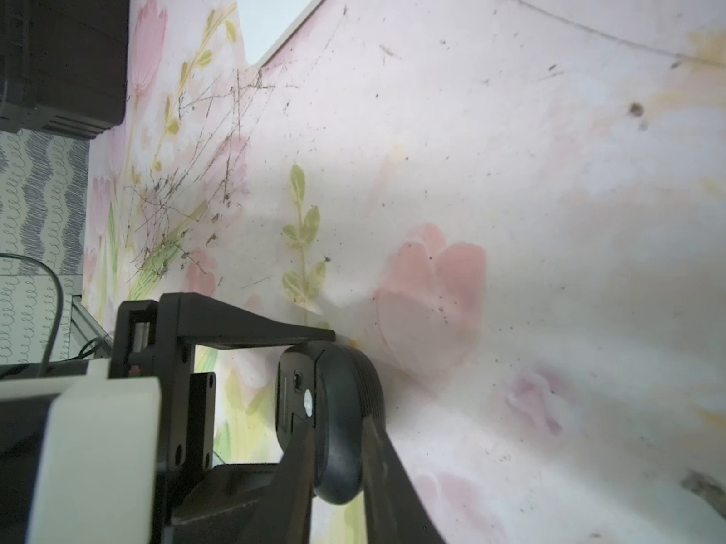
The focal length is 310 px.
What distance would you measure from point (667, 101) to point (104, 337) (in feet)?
2.02

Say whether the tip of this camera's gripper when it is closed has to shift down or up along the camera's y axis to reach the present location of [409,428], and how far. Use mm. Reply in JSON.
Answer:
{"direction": "down", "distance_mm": 24}

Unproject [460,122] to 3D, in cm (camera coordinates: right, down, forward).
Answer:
(4.3, -6.3, 14.1)

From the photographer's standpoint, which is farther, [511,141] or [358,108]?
[358,108]

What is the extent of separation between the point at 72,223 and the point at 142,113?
0.34 metres

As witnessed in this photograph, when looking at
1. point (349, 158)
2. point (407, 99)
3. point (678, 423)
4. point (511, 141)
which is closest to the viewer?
point (678, 423)

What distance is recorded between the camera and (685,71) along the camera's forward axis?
0.10 meters

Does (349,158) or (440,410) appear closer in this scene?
(440,410)

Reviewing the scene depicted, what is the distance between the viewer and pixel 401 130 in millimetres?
158

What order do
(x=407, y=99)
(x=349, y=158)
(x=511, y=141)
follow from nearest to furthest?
(x=511, y=141)
(x=407, y=99)
(x=349, y=158)

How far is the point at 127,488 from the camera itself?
0.06 metres

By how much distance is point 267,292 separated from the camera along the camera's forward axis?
218mm

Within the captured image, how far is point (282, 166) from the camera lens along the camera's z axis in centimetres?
20.8

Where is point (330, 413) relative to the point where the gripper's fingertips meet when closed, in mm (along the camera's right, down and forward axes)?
(-4, 1, 20)

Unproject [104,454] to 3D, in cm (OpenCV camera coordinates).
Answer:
(-5.3, 3.5, 5.8)

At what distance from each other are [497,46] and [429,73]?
0.03 metres

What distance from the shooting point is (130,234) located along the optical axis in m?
0.38

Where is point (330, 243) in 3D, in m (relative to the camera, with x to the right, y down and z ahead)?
(-0.021, -0.016, 0.185)

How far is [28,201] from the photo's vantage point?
0.47 m

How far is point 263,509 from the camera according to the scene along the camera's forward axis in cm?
6.2

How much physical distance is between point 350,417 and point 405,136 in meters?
0.12

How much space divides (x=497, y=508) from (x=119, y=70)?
1.864 ft

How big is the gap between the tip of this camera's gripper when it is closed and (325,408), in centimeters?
2.3

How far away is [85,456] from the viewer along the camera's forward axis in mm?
56

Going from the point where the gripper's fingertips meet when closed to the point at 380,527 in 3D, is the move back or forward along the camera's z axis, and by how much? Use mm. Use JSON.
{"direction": "back", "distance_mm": 29}

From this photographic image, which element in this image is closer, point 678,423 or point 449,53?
point 678,423

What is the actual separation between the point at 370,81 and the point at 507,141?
8.2 cm
